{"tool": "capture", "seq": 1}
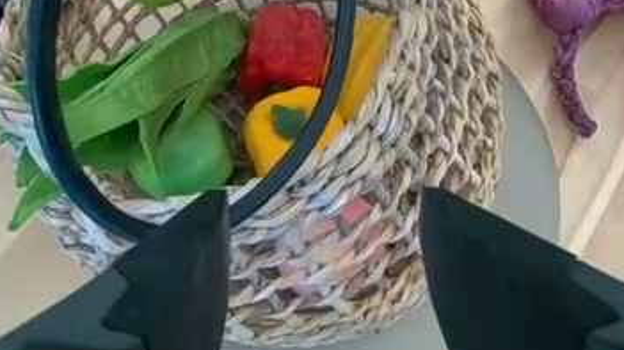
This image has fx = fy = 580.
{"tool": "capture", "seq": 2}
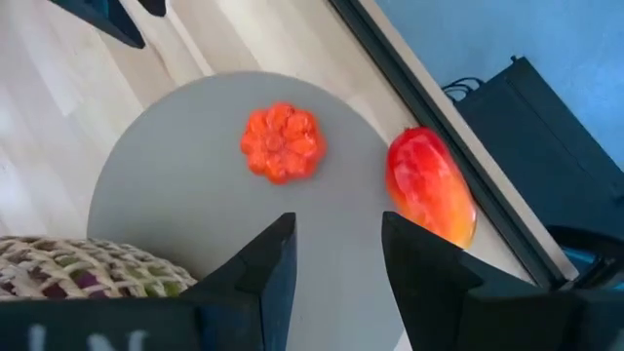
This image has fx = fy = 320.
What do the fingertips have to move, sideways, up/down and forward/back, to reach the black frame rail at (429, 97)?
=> right 10.6 centimeters; up 1.8 centimeters; forward 21.6 centimeters
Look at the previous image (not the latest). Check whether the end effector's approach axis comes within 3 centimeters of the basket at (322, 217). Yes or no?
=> no
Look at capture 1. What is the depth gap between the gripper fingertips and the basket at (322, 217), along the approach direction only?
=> 13.6 centimeters
